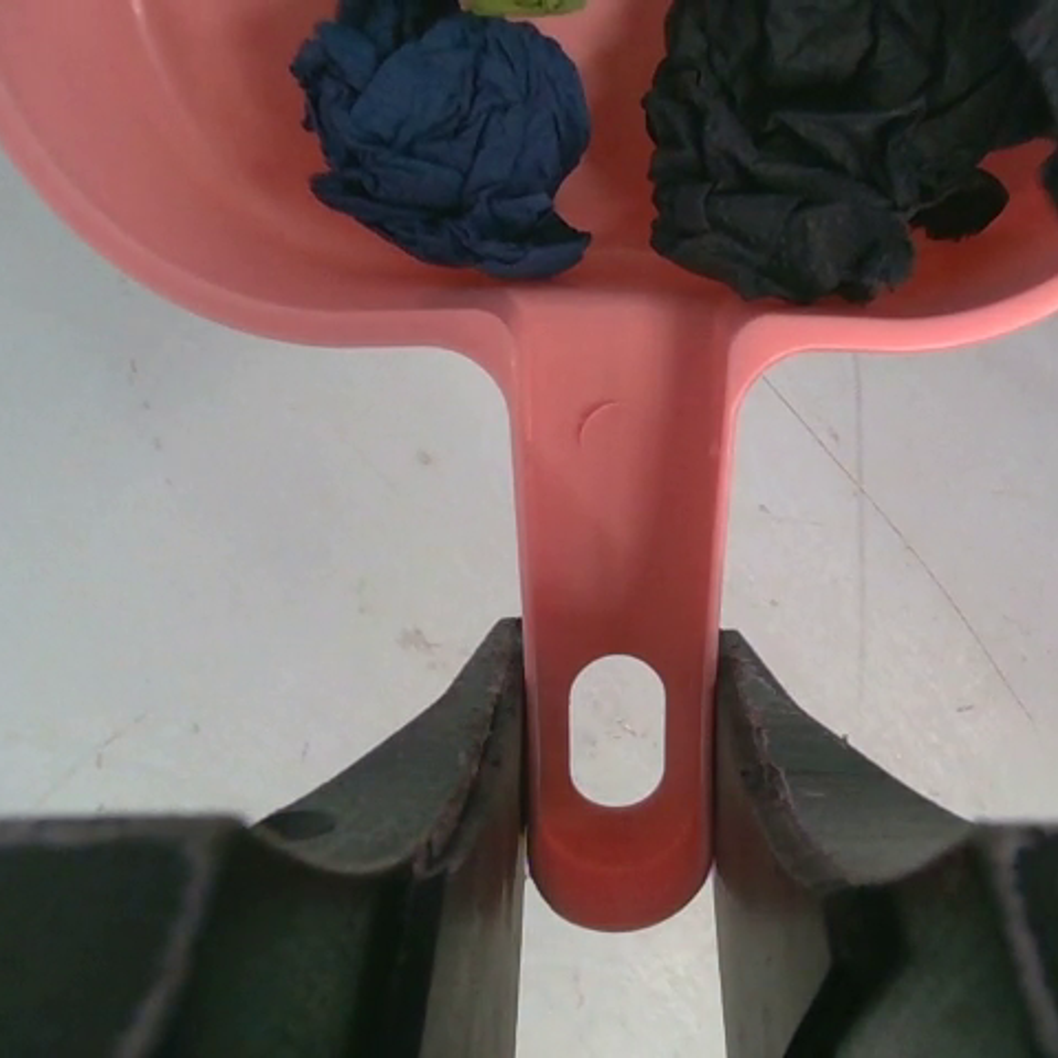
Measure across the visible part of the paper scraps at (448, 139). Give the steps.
Actual size: about 3.2 cm
Endpoints: (318, 139), (587, 139)
Size in pixels = 587 - 318 = 269 px
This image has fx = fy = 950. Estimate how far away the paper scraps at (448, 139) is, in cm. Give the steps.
Distance from the camera = focal length * actual size / size in pixels = 950 * 3.2 / 269 = 11.3 cm
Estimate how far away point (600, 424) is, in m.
0.117
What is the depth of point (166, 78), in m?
0.119
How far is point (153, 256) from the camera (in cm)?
10.3
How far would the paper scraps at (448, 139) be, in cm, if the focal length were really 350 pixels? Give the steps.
Distance from the camera = focal length * actual size / size in pixels = 350 * 3.2 / 269 = 4.2 cm
